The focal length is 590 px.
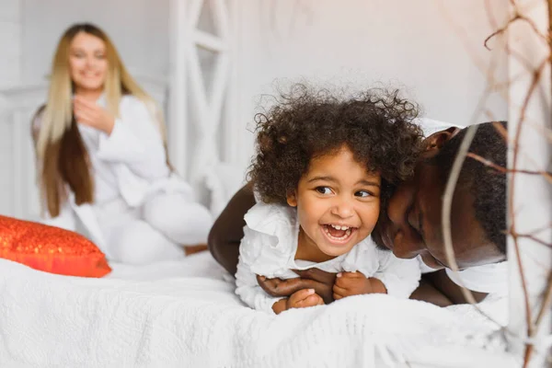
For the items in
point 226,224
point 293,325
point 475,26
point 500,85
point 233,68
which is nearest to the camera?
point 500,85

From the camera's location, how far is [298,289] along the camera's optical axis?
1.08m

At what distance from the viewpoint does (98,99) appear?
218 cm

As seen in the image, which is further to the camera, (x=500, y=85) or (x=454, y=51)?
(x=454, y=51)

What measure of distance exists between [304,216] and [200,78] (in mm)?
1428

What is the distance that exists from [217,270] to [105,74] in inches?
40.8

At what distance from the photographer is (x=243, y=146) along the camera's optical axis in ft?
8.26

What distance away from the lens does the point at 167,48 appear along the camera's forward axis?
2.70 meters

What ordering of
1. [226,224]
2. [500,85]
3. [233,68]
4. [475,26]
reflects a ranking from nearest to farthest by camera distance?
[500,85] < [226,224] < [475,26] < [233,68]

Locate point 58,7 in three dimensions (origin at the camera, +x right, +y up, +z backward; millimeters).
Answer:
(-1078, 873, -2947)

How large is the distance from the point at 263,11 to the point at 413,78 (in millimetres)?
783

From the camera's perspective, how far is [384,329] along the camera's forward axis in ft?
2.32

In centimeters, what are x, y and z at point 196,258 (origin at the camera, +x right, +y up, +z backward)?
(-22, -21, -165)

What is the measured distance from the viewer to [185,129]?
7.44 feet

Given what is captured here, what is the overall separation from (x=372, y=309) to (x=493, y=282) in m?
0.49

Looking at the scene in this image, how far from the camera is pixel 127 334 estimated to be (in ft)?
3.12

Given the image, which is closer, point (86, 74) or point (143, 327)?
point (143, 327)

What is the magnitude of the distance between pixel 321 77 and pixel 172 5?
2.03 feet

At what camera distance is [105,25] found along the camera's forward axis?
2842mm

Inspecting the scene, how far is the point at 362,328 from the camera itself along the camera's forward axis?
2.34ft

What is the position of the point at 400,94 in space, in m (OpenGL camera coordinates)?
(0.26, 0.19, -1.25)

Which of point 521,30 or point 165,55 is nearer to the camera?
point 521,30

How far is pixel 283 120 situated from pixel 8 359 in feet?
2.26
